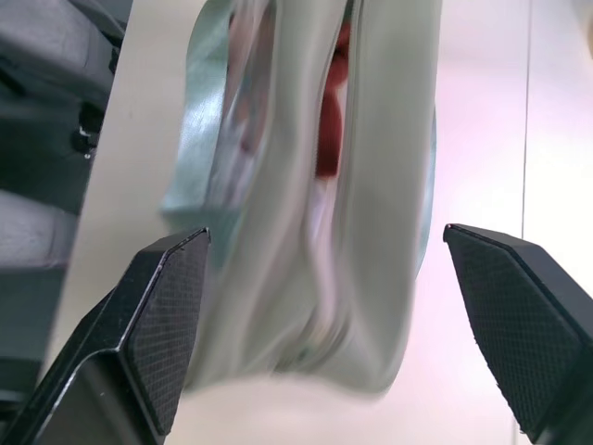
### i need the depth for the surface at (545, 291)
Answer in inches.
Maybe 2.5 in.

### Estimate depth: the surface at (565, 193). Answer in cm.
Maybe 39.5 cm.

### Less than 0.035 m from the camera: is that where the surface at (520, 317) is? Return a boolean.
False

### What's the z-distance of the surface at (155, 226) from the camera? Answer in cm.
25.8 cm from the camera.

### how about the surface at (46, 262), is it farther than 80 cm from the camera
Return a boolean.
False

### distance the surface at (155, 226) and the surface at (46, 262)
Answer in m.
About 0.262 m, straight-line.

